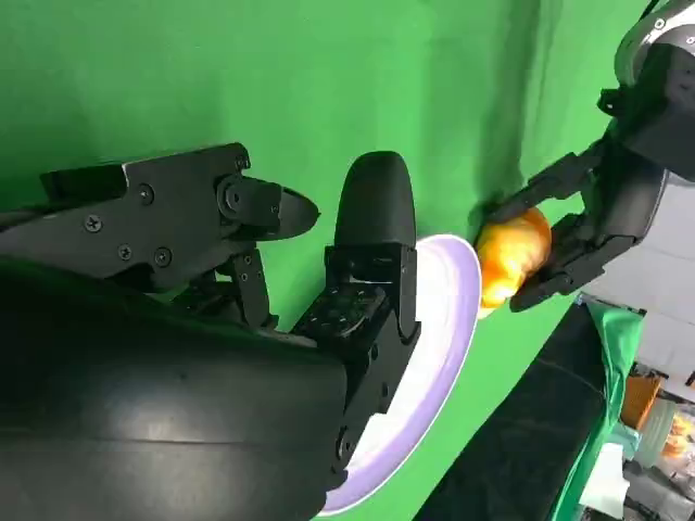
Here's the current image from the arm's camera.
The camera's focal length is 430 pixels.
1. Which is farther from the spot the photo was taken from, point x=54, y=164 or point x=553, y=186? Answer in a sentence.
Point x=553, y=186 is the more distant one.
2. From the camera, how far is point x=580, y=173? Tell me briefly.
Around 0.269 m.
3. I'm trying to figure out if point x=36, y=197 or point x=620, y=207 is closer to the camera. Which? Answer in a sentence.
It looks like point x=36, y=197 is nearer.
